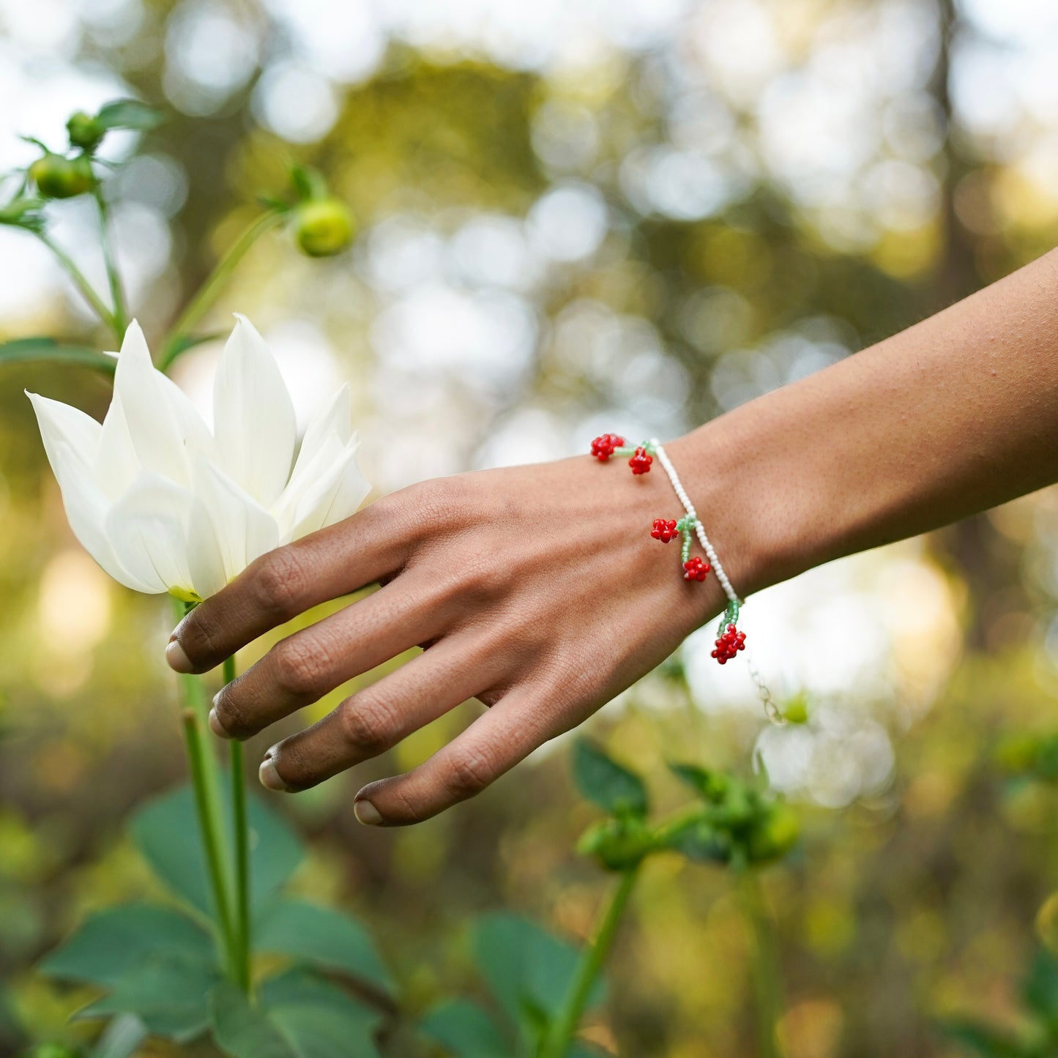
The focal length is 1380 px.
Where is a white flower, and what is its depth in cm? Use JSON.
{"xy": [199, 472], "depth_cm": 39.7}
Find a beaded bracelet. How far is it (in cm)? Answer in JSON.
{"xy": [691, 563], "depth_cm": 45.3}
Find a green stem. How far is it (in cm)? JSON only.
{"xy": [207, 802], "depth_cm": 52.5}
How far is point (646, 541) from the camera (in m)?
0.46
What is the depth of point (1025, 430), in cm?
45.4
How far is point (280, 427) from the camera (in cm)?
42.2
